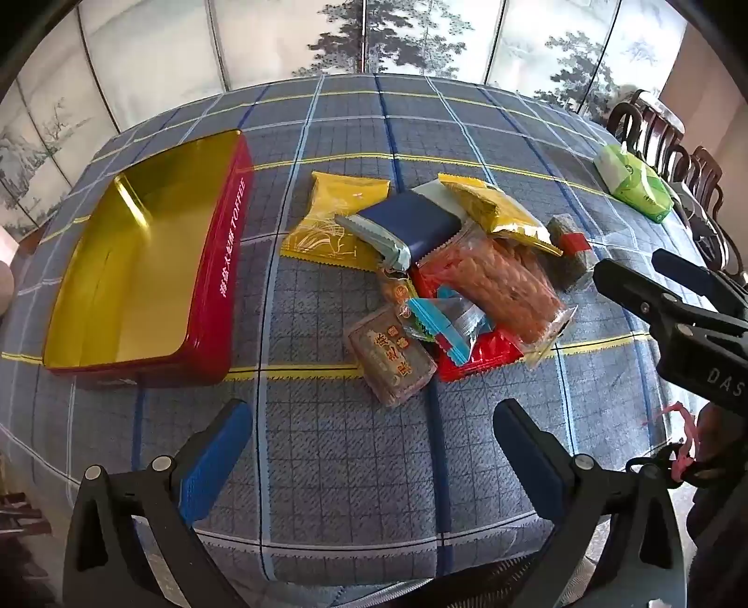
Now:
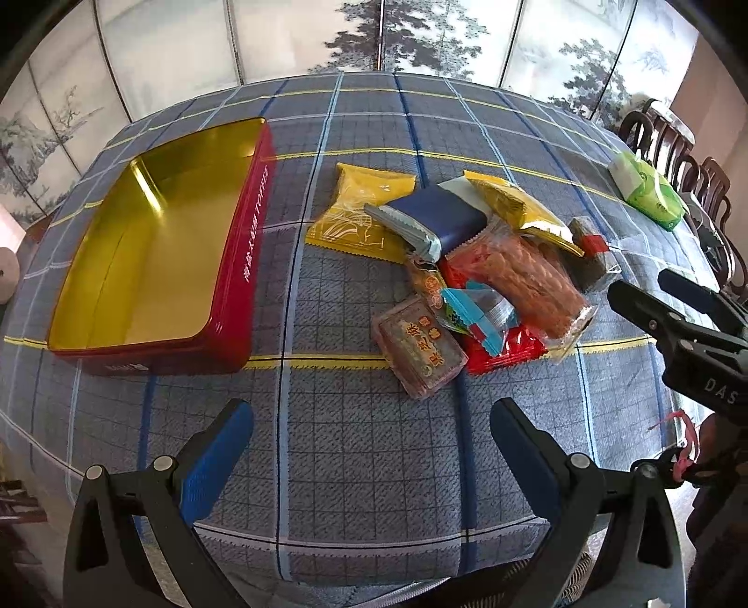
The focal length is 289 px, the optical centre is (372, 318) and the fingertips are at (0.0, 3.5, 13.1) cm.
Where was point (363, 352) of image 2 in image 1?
[336, 362]
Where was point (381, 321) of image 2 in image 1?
[351, 332]
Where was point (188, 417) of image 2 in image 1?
[176, 428]
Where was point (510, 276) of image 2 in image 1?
[482, 282]
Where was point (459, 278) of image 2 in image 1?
[430, 285]
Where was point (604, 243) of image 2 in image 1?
[585, 241]
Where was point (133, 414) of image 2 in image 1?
[126, 426]
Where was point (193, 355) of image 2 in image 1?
[175, 370]
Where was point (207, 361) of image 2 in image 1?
[188, 375]
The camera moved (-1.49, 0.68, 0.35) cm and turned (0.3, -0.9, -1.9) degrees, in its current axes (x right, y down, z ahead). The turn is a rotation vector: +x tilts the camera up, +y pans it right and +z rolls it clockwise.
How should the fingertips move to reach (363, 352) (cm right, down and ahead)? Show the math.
In image 1: (336, 362)
Lens distortion: small
Corrected for the turn = (336, 362) rotated by (-0.3, 0.9, 1.9) degrees = (339, 362)
Parallax in x = 339 - 363 = -24 px
Pixels from centre = 339 - 372 = -33 px
Depth = (focal length · move right - pixels from centre · move ahead) / parallax = (289 · (-1.49) - (-33) · 0.35) / (-24) = (-430.61 - (-11.55)) / (-24) = -419.06 / (-24) = 17.5 cm
Right of the camera = (x - centre x) · depth / focal length = (363 - 372) · 17.5 / 289 = -0.5 cm
Down from the camera = (y - centre y) · depth / focal length = (352 - 318) · 17.5 / 289 = 2.1 cm
From the fingertips = (right, down, depth) - fingertips = (-0.5, 2.1, 17.5) - (0.0, 3.5, 13.1) = (-0.5, -1.4, 4.4) cm
Would the fingertips close on that exact spot? no
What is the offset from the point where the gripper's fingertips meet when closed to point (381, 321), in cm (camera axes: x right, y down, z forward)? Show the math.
In image 1: (351, 332)
Lens distortion: small
Corrected for the turn = (351, 332) rotated by (-0.3, 0.9, 1.9) degrees = (355, 333)
Parallax in x = 355 - 381 = -26 px
Pixels from centre = 355 - 372 = -17 px
Depth = (focal length · move right - pixels from centre · move ahead) / parallax = (289 · (-1.49) - (-17) · 0.35) / (-26) = (-430.61 - (-5.95)) / (-26) = -424.66 / (-26) = 16.3 cm
Right of the camera = (x - centre x) · depth / focal length = (381 - 372) · 16.3 / 289 = 0.5 cm
Down from the camera = (y - centre y) · depth / focal length = (321 - 318) · 16.3 / 289 = 0.2 cm
From the fingertips = (right, down, depth) - fingertips = (0.5, 0.2, 16.3) - (0.0, 3.5, 13.1) = (0.5, -3.3, 3.2) cm
Would the fingertips close on that exact spot? no
